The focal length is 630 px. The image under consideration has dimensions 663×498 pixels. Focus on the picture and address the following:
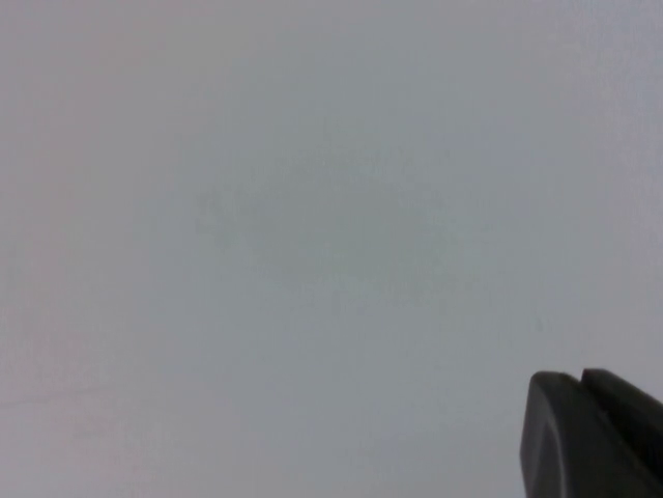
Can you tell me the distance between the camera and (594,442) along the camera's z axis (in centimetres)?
8.7

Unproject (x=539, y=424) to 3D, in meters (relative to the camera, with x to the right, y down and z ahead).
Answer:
(0.034, 0.028, 0.106)

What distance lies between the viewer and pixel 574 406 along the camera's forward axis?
97 mm

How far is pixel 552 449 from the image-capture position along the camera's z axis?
9.7 centimetres

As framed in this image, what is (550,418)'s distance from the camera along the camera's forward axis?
0.098m

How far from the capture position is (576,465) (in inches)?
3.22

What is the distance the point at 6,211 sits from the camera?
1.222ft

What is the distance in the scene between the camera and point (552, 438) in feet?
0.315

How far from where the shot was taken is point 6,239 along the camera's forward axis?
37.3 cm

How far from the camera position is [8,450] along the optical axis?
37.9 cm
